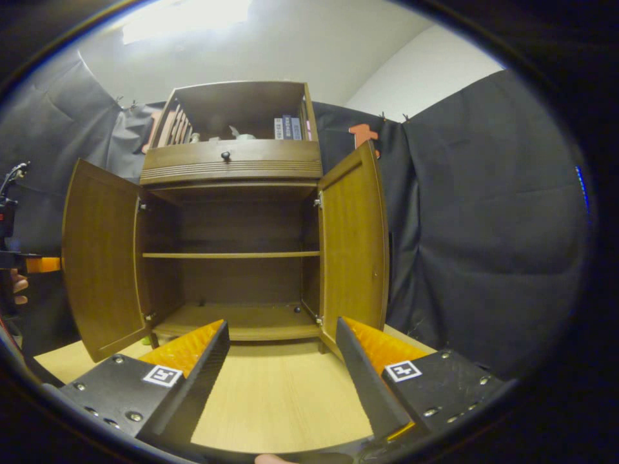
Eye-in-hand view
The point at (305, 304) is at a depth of 32.3 in.
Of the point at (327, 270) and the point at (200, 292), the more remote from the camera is the point at (200, 292).
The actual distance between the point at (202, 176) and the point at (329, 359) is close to 28.9 in.
